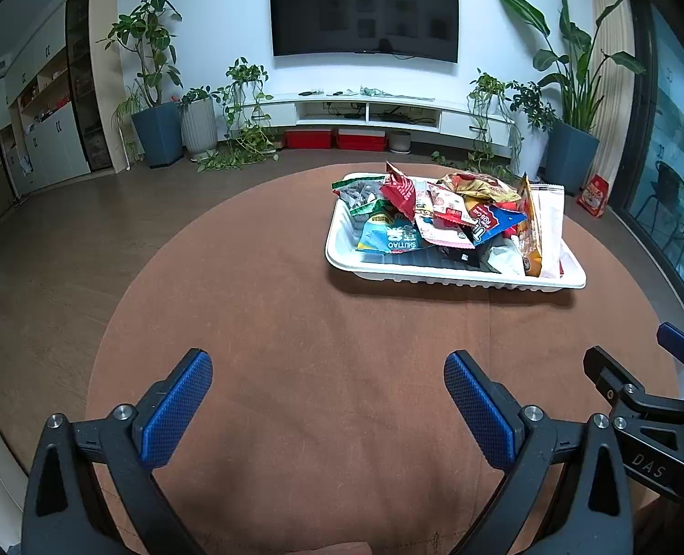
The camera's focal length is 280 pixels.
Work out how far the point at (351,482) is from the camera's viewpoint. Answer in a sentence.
From where the picture was taken, the point at (351,482) is about 0.14m away.
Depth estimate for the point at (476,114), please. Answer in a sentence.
The image puts the point at (476,114) at a depth of 1.72m.
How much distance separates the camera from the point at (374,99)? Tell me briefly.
The camera is separated from the point at (374,99) by 1.71m.
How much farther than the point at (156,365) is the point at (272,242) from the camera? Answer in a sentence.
The depth of the point at (272,242) exceeds that of the point at (156,365) by 0.12m.
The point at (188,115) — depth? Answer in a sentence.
Judging by eye, the point at (188,115) is 1.71m from the camera.
